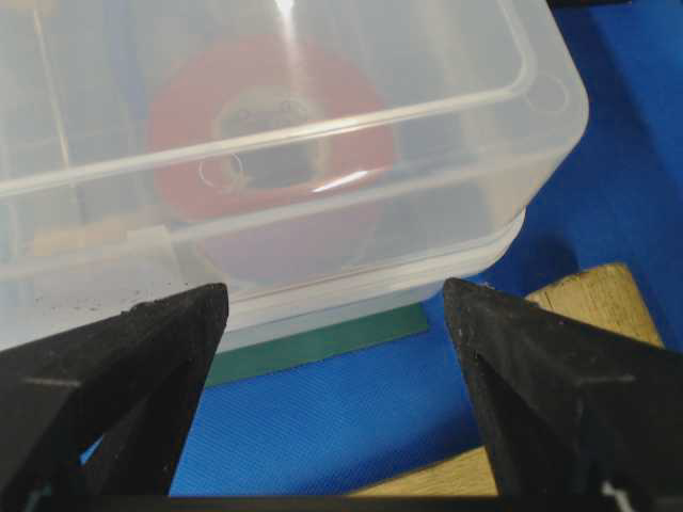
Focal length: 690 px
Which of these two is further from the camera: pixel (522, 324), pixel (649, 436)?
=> Pixel (522, 324).
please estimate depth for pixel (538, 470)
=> Around 11.7 centimetres.
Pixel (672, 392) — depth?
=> Around 8.4 centimetres.
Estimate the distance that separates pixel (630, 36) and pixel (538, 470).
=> Around 29.4 centimetres.
